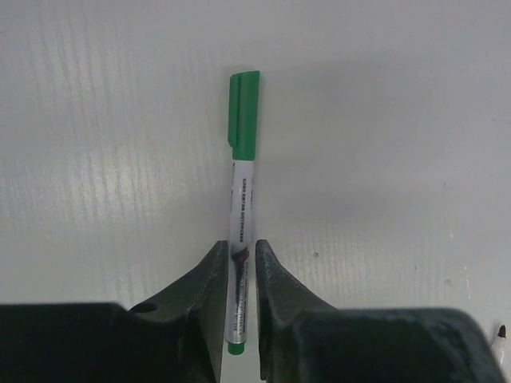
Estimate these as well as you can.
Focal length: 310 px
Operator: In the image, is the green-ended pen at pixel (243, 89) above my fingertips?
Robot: Yes.
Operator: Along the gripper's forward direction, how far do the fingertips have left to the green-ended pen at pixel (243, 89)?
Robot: 47 mm.
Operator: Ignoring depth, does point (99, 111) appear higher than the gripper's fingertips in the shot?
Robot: Yes.
